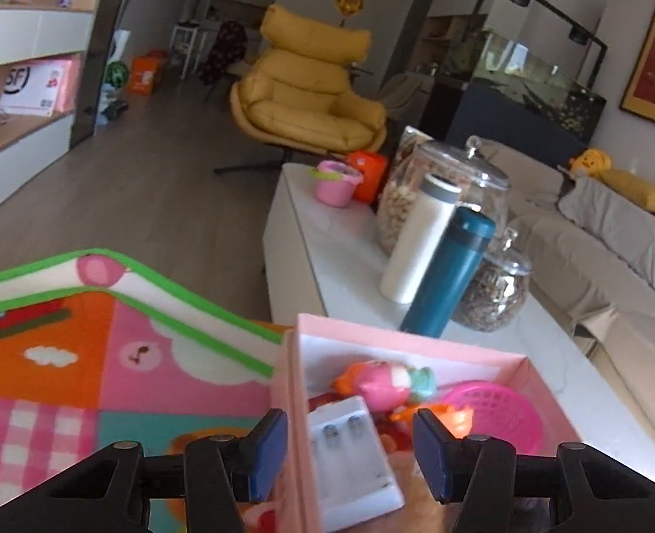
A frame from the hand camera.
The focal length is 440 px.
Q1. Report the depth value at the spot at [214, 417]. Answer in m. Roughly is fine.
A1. 0.26m

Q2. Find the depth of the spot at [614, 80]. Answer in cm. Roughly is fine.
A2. 218cm

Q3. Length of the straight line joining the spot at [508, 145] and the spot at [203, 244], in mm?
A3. 1744mm

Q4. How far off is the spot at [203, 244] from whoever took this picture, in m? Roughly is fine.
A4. 1.57m

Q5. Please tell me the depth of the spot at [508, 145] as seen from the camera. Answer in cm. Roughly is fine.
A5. 228cm

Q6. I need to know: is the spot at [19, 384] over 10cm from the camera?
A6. yes

